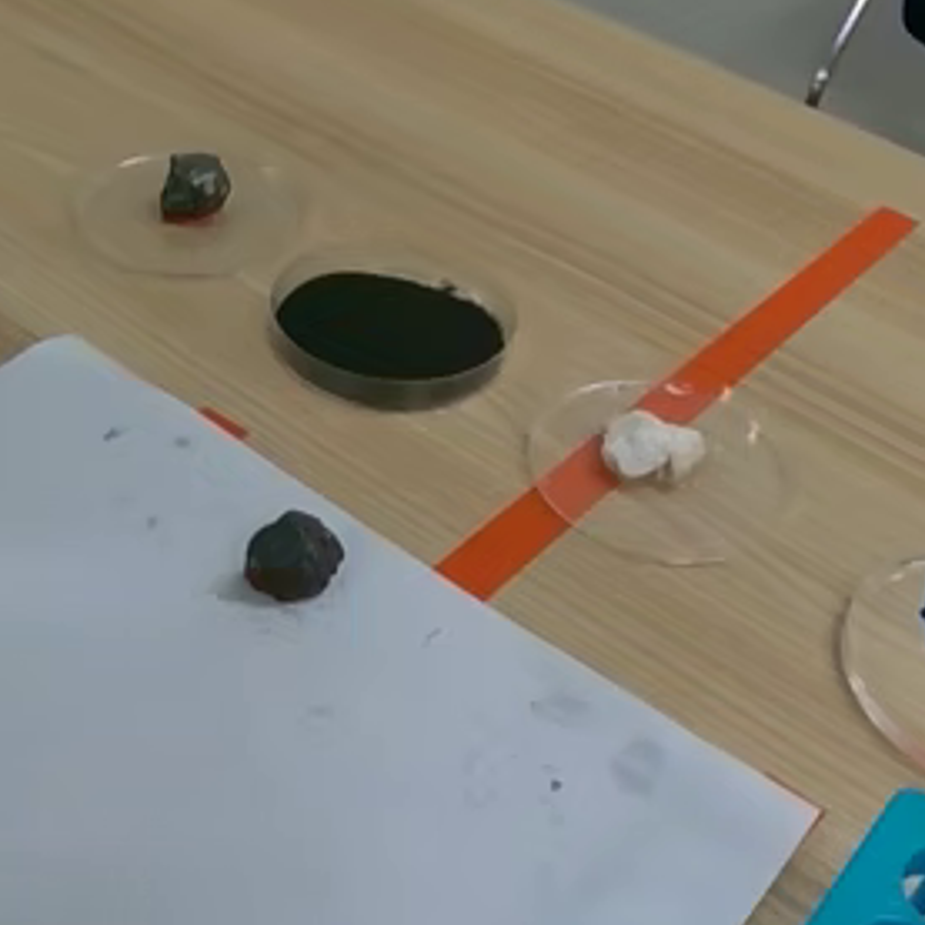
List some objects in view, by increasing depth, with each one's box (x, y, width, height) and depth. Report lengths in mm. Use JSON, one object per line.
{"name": "dark rock", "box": [244, 511, 100, 90], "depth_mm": 367}
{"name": "orange tape strip", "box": [437, 210, 478, 391], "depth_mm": 397}
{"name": "white rock", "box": [601, 411, 107, 77], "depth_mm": 425}
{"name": "clear petri dish", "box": [528, 381, 267, 183], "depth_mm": 434}
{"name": "clear petri dish", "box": [270, 247, 248, 164], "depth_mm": 461}
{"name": "dish of black powder", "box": [274, 270, 230, 111], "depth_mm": 462}
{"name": "dark rock", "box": [157, 154, 77, 70], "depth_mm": 486}
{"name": "clear petri dish", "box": [77, 144, 227, 137], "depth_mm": 506}

